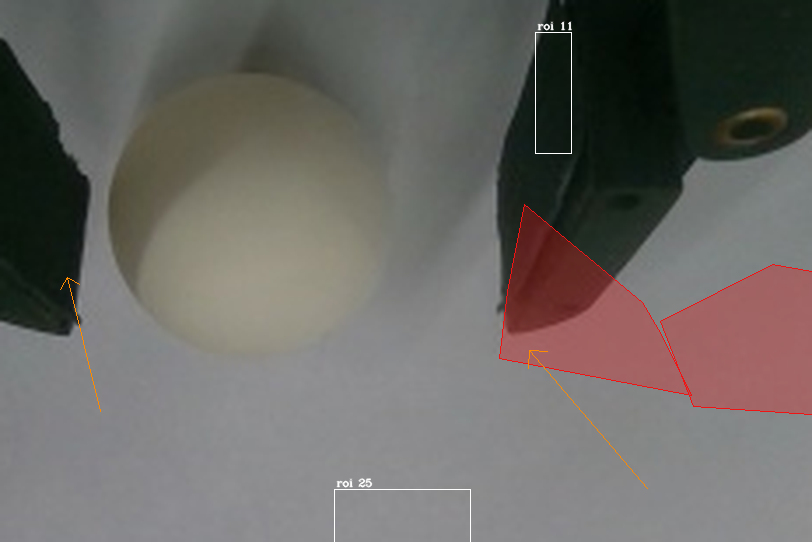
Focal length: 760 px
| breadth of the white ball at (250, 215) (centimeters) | 3.3 |
